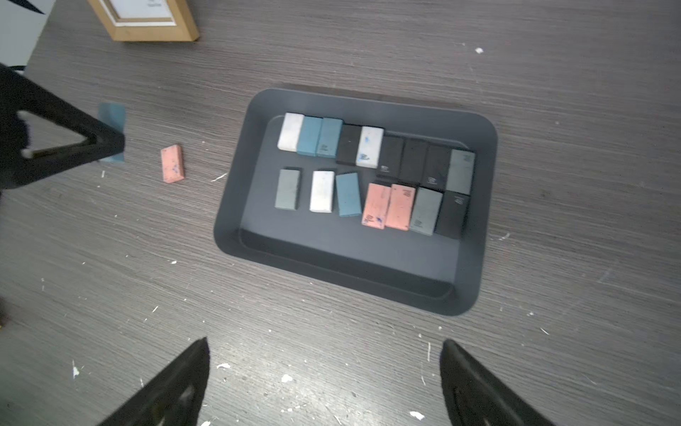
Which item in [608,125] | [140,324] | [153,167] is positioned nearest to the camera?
[608,125]

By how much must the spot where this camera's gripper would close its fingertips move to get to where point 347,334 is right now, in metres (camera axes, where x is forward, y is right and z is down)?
(0.164, 0.018, 0.071)

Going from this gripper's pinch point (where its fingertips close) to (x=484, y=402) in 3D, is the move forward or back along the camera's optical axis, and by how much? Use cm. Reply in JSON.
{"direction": "back", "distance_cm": 3.0}

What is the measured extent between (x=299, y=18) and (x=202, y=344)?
15.68 inches

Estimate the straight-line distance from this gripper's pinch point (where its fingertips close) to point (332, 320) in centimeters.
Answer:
17.9

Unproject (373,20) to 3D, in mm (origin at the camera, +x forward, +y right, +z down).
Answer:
(321, 59, -243)

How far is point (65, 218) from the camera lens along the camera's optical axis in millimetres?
357

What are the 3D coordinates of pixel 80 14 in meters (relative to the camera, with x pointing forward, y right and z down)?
(0.432, -0.453, -0.340)

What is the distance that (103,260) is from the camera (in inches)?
13.09

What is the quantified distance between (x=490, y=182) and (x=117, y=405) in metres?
0.484

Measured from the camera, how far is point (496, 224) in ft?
0.824

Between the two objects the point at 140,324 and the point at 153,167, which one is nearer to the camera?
the point at 140,324

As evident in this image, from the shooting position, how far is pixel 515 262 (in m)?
0.242

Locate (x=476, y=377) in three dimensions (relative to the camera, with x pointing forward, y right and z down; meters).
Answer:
(0.072, 0.044, 0.046)

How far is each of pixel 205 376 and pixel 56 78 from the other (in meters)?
0.604

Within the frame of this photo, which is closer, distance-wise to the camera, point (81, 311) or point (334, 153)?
point (334, 153)

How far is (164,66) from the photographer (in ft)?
1.228

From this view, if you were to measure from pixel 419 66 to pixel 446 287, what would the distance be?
0.816ft

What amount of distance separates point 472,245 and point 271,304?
0.740ft

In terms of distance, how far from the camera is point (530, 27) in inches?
11.13

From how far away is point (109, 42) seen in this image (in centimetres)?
40.5

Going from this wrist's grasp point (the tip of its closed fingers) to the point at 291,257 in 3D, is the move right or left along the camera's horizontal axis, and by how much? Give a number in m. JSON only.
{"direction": "left", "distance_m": 0.046}

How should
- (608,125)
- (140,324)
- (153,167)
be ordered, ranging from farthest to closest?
(153,167)
(140,324)
(608,125)

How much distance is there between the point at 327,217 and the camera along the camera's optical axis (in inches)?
11.18

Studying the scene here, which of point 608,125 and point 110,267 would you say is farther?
point 110,267

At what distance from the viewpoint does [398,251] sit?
0.262 meters

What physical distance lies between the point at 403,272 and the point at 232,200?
8.31 inches
